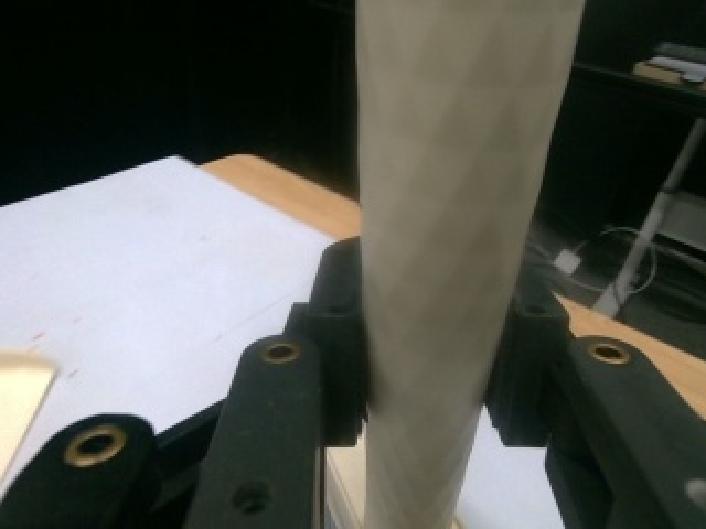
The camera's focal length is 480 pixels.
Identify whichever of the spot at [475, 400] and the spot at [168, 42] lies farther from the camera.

The spot at [168, 42] is deeper.

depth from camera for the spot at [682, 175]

About 128.9 cm.

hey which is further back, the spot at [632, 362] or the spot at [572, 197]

The spot at [572, 197] is deeper.

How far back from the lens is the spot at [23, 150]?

Close to 97.3 cm.

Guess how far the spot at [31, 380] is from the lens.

Looks like 29.1 cm.

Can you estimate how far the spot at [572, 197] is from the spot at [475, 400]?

Just about 176.4 cm.

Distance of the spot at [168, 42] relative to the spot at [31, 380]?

Roughly 106.4 cm in a straight line.

